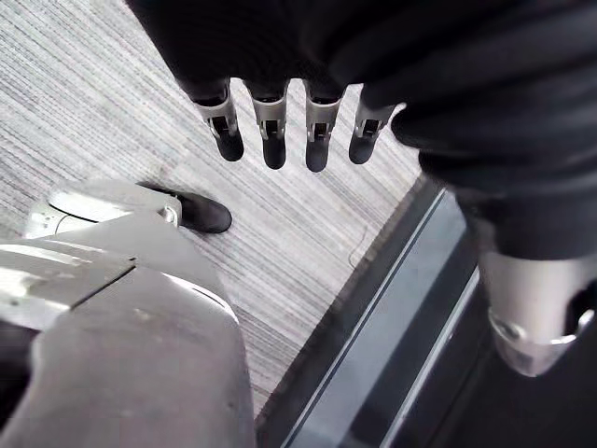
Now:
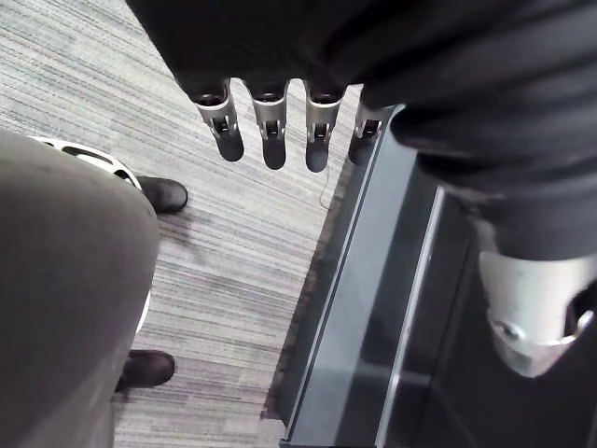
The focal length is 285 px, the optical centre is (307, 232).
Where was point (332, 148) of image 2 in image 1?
[374, 212]
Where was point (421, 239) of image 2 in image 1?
[439, 327]
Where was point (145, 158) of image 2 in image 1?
[205, 179]
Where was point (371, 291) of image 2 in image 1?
[377, 366]
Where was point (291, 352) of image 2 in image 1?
[279, 400]
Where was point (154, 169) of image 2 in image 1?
[209, 191]
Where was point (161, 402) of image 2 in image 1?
hidden
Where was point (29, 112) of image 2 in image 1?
[118, 113]
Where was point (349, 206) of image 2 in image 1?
[377, 274]
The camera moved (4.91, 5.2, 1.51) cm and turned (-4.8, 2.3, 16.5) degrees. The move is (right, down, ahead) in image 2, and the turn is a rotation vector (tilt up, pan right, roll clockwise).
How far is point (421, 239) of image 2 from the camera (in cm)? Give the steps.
In image 1: (439, 327)
Lens distortion: small
Corrected for the turn = (439, 327) rotated by (4.8, -2.3, -16.5) degrees = (441, 262)
Parallax in y = 262 − 239 = 23 px
Pixels from centre = 262 − 232 = 30 px
Depth = (focal length × move down − pixels from centre × move ahead) ÷ parallax = (285 × 5.2 − 30 × 1.51) ÷ 23 = (1482 − 45.3) ÷ 23 = 1436.7 ÷ 23 = 62.5 cm
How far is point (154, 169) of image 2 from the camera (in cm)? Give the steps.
In image 1: (209, 191)
Lens distortion: small
Corrected for the turn = (209, 191) rotated by (4.8, -2.3, -16.5) degrees = (184, 198)
Parallax in x = 184 − 154 = 30 px
Pixels from centre = 184 − 307 = -123 px
Depth = (focal length × move right − pixels from centre × move ahead) ÷ parallax = (285 × 4.91 − (-123) × 1.51) ÷ 30 = (1399.35 − (-185.73)) ÷ 30 = 1585.08 ÷ 30 = 52.8 cm
